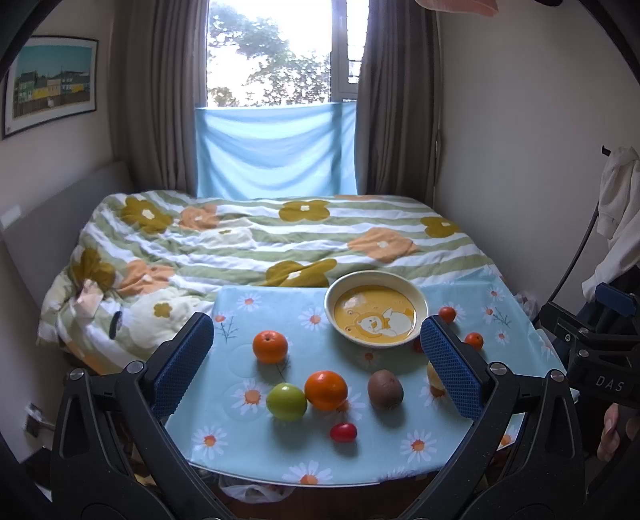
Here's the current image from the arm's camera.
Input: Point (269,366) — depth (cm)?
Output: The camera is 36 cm from point (269,366).
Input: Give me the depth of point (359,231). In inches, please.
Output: Approximately 44 in.
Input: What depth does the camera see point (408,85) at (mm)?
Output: 1228 mm from the camera.
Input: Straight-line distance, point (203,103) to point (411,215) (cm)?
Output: Close to 150 cm.
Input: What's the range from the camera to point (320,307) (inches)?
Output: 19 in, roughly.
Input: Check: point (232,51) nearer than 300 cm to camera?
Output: Yep.
